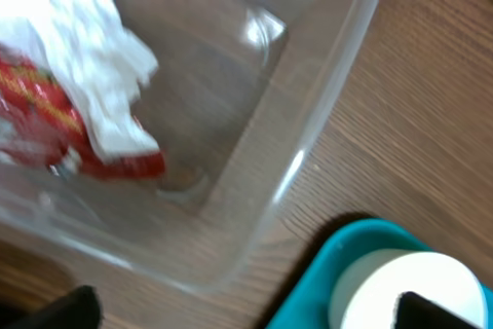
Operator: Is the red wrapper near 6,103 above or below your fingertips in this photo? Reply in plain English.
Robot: In the photo, the red wrapper near 6,103 is above the fingertips.
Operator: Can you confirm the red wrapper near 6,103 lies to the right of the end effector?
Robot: No.
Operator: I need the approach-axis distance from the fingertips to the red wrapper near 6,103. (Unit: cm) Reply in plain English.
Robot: Only counting the approach direction, the red wrapper near 6,103 is forward of the fingertip plane by 11.9cm.
